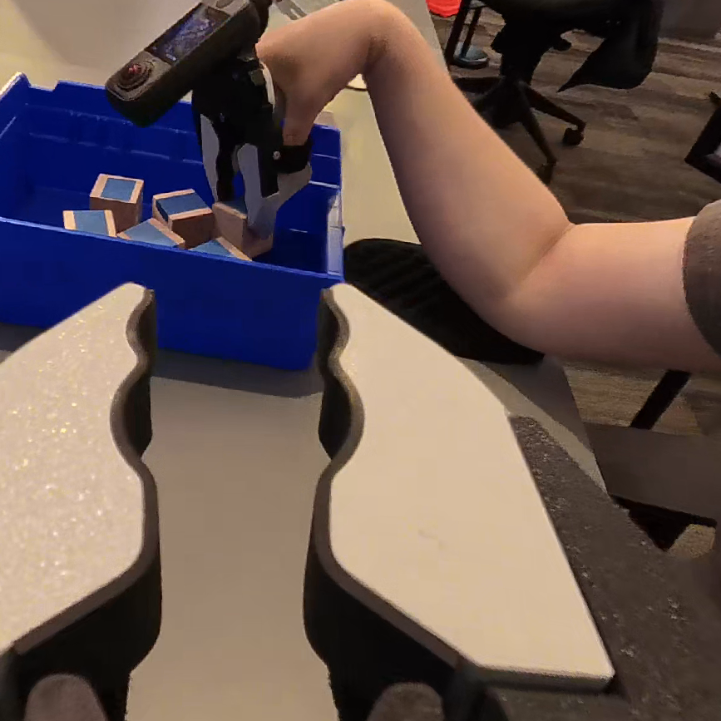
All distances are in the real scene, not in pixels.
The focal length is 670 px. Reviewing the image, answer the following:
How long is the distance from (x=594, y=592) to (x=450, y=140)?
18.45 inches

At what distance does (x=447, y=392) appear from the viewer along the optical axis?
0.10 meters

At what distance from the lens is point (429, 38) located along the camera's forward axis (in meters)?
1.21

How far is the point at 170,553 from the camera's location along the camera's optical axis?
374 mm

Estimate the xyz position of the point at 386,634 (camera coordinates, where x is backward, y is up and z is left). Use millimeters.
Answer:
(-70, -27, -2)

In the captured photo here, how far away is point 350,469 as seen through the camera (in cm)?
8.6

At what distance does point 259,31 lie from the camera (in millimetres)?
441

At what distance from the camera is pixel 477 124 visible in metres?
0.51

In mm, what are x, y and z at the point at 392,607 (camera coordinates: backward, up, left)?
(-71, -25, -3)

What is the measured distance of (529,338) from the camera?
1.804ft

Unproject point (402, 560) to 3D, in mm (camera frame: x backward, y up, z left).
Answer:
(-76, -21, -4)

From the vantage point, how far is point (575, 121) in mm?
2624

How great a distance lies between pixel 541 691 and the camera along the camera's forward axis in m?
0.07
